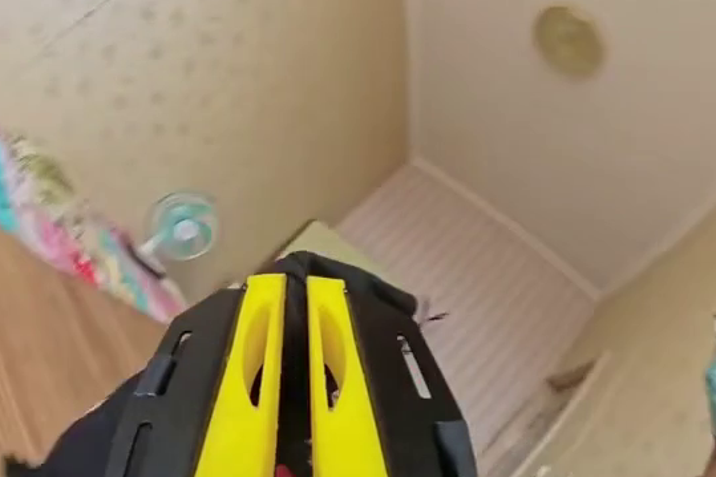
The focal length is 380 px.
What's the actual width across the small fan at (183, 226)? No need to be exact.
0.4 meters
